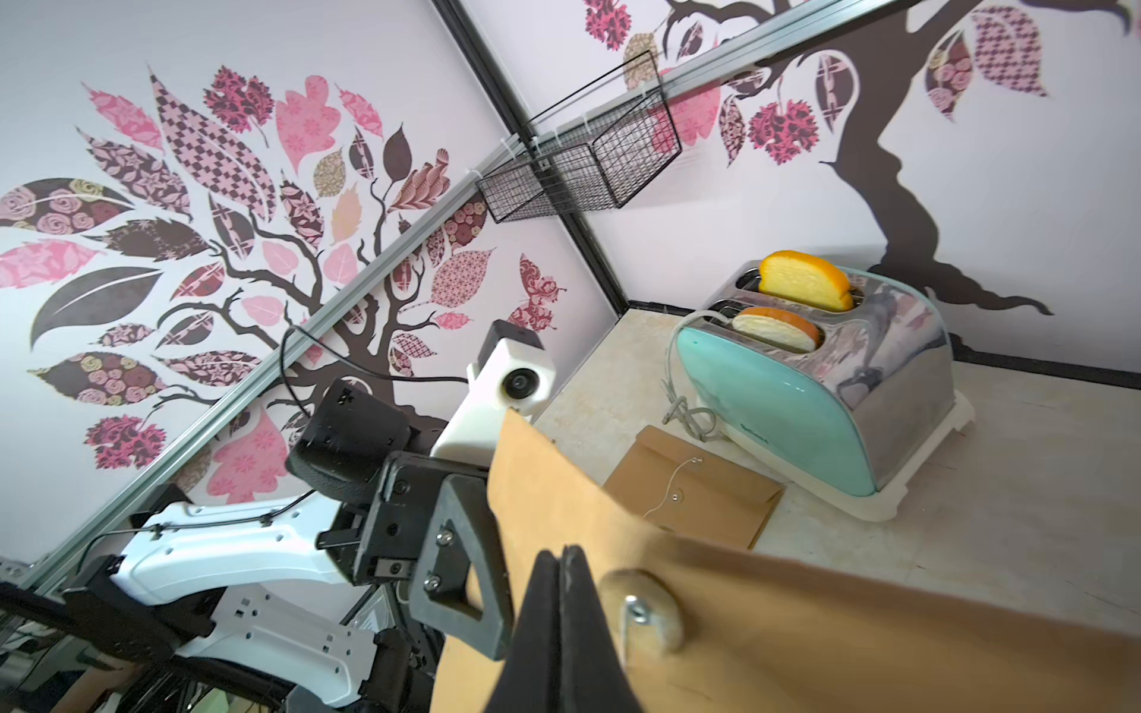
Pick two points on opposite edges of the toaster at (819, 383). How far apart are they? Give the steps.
True size ~ 25.4 cm
Edges: (758, 459), (901, 283)
Size in the image = sqrt((901 - 758)**2 + (459 - 283)**2) = 227 px
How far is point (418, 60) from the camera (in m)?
0.735
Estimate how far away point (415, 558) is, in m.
0.218
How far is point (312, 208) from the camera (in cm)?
68.4
